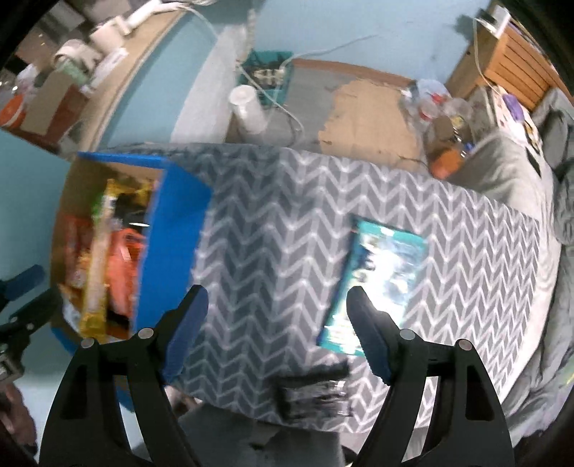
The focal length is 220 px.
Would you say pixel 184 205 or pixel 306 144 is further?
pixel 306 144

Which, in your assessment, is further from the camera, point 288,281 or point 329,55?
point 329,55

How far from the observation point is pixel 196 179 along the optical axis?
23.5cm

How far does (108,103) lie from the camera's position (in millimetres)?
321

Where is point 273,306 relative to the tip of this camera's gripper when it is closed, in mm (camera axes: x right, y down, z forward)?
(-5, 53, 130)

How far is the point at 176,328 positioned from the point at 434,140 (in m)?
1.17

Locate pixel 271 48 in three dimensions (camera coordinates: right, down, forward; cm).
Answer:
(-2.9, -103.9, 93.2)

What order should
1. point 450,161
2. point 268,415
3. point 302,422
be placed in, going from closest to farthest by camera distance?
1. point 302,422
2. point 268,415
3. point 450,161

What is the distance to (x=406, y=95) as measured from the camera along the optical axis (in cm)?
92.3

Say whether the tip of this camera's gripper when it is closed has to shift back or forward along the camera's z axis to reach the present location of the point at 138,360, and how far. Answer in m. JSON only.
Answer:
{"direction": "back", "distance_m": 0.073}

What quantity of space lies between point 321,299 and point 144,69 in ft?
2.22

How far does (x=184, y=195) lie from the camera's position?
0.22 m

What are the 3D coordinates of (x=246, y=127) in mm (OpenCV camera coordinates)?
(-142, -486, 939)

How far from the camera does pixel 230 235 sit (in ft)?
0.91

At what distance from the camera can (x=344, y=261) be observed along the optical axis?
25.3cm

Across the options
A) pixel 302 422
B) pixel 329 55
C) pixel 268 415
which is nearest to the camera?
pixel 302 422

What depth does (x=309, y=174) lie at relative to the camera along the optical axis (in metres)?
0.27

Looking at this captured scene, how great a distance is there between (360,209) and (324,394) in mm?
231

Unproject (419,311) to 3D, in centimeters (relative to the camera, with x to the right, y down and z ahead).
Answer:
(18.4, 10.2, 23.0)

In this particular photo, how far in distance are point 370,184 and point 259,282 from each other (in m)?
0.18

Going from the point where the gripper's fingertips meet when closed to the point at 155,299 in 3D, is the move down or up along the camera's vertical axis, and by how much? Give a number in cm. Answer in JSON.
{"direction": "down", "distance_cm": 3.3}

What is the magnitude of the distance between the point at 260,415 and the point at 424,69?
1523 millimetres

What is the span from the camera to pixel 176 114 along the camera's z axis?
62.4 centimetres

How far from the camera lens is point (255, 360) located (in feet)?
0.83

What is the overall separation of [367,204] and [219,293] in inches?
8.55

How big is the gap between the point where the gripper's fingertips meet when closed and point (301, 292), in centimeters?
13.4

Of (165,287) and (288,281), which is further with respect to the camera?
(288,281)
